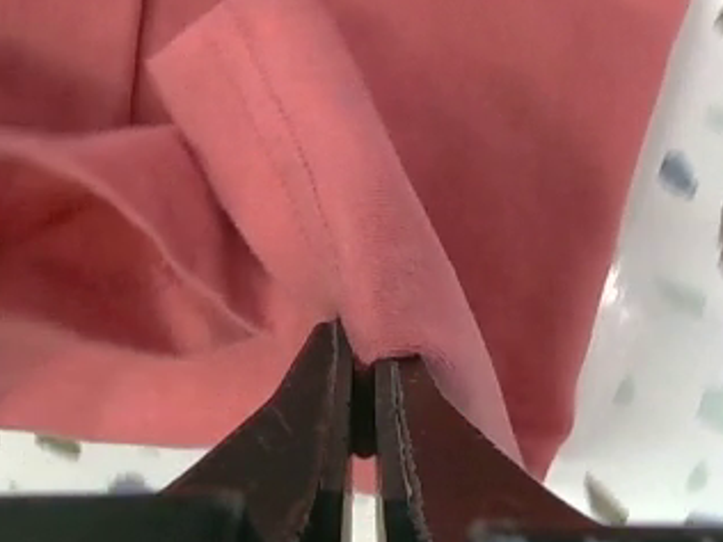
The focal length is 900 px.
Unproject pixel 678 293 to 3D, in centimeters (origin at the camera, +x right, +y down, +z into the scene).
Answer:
(8.4, 0.6, 23.8)

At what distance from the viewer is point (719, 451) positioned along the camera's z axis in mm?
246

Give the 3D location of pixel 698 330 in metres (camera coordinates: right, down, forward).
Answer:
(0.090, 0.016, 0.239)

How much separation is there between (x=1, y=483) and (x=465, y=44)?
23.7 centimetres

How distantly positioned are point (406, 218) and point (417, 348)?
24 mm

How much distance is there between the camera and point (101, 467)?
319mm

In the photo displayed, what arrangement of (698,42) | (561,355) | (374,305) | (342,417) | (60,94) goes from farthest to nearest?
(60,94) → (561,355) → (698,42) → (374,305) → (342,417)

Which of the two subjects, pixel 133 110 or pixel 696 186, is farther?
pixel 133 110

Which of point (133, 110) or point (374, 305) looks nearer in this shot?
point (374, 305)

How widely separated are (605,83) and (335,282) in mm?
110

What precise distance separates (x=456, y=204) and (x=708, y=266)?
6.7 cm

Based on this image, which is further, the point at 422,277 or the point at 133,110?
the point at 133,110

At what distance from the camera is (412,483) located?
3.28 inches

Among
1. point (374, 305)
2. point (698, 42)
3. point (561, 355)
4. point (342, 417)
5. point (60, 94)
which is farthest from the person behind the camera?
point (60, 94)

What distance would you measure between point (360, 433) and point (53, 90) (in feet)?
0.575

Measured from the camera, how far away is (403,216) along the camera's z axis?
0.148 metres

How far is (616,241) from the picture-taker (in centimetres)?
23.4

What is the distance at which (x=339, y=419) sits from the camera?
104mm

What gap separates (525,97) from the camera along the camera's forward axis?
227 mm

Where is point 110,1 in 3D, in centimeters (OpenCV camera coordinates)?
(-7.1, -7.6, 25.2)

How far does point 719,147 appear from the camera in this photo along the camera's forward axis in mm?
224

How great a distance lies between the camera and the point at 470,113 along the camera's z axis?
0.232 metres

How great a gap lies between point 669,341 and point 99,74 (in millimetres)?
176
